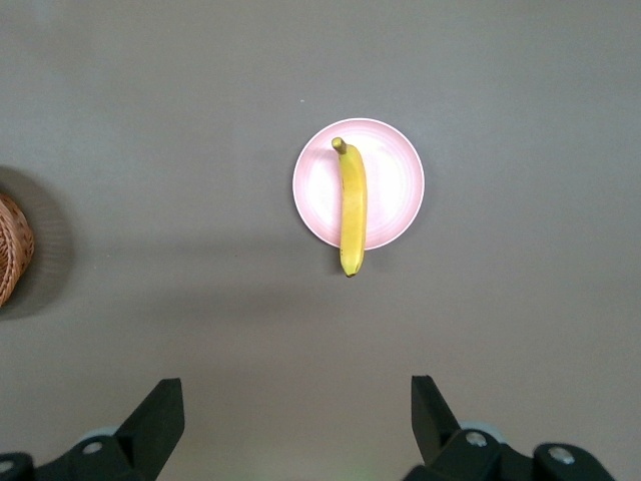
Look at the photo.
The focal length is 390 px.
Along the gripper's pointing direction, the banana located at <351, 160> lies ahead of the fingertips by 15.4 in.
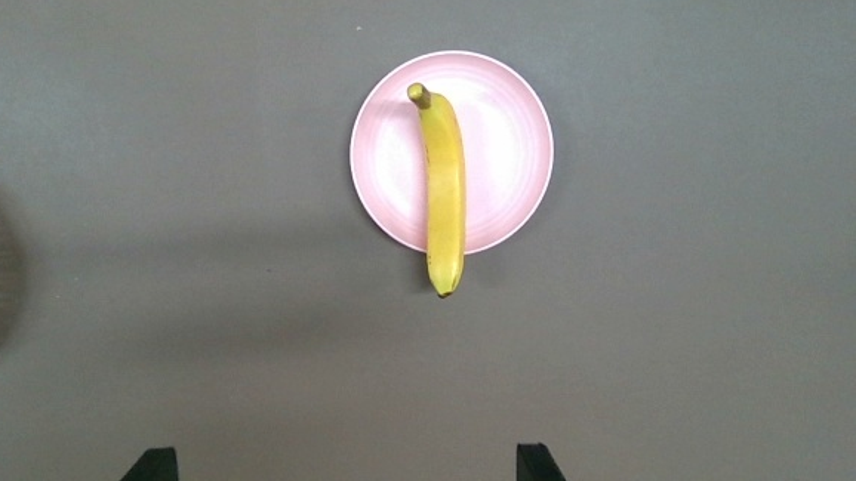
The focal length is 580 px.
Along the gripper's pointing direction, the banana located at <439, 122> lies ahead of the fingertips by 14.4 in.
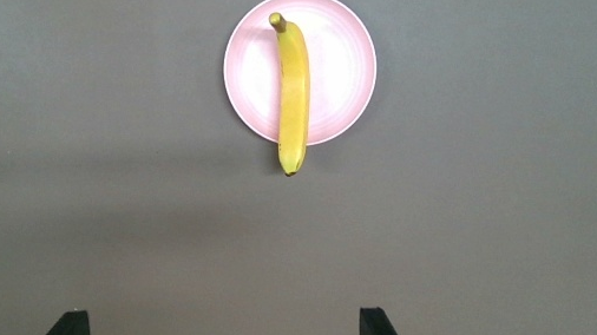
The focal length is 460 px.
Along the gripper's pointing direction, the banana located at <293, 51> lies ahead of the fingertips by 15.7 in.
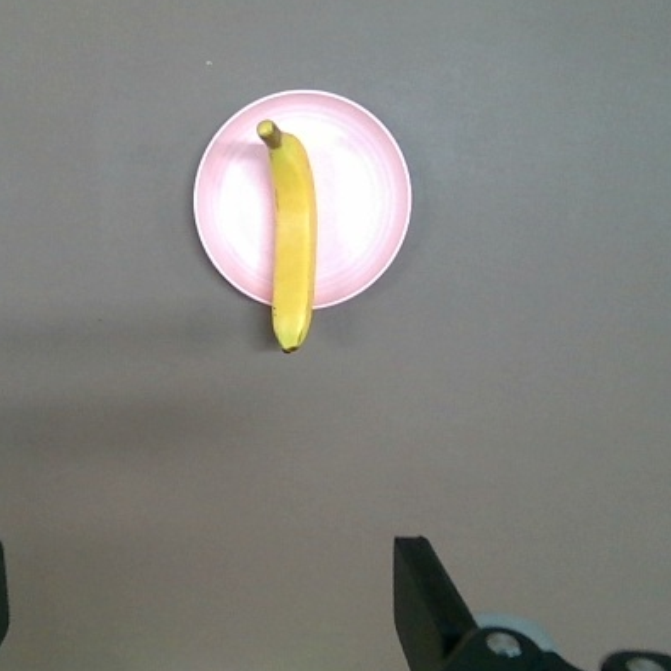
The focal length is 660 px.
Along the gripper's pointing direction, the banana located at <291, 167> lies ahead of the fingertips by 15.9 in.
